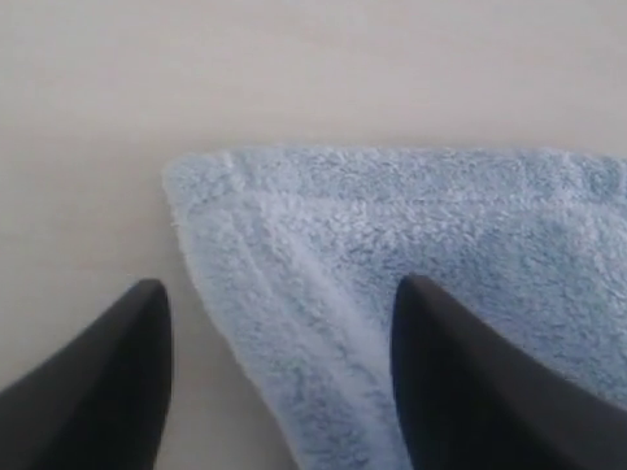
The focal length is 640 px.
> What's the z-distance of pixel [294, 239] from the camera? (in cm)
17.7 cm
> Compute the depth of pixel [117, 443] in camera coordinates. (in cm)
8.6 cm
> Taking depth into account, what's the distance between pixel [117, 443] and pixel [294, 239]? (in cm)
9.7 cm
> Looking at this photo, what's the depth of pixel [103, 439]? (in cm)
7.8 cm
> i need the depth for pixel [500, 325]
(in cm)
19.3 cm
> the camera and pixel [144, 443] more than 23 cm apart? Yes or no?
no
